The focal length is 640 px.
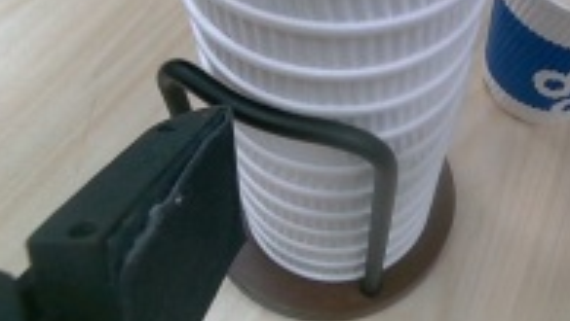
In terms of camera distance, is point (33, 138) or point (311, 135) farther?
point (33, 138)

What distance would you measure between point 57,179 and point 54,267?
0.789ft

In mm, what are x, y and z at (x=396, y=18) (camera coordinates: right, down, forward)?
(23, -29, 126)

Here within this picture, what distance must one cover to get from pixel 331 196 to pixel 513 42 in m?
0.128

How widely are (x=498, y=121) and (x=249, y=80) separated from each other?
0.189m

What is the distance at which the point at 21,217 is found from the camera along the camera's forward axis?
0.963 feet

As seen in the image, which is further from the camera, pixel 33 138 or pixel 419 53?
pixel 33 138

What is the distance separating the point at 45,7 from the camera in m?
0.352

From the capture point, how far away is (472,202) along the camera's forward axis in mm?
284

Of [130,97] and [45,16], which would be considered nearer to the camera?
[130,97]

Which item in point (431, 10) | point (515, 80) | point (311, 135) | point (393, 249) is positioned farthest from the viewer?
point (515, 80)

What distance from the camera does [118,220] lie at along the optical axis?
0.244ft

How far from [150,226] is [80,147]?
244mm

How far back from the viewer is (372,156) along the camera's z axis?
15.9 centimetres

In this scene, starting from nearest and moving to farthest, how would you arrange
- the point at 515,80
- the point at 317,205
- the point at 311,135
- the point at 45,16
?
the point at 311,135, the point at 317,205, the point at 515,80, the point at 45,16

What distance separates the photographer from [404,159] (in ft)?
0.592

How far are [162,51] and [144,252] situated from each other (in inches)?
10.70

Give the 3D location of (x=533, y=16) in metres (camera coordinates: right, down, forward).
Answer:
(0.100, -0.059, 0.241)

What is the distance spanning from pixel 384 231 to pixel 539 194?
0.394 feet

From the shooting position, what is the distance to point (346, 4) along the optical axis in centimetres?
12.2

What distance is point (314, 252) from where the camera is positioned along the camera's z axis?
0.772 feet

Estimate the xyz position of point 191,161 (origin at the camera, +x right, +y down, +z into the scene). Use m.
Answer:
(-0.012, 0.000, 0.088)

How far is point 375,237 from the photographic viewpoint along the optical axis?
0.205 metres
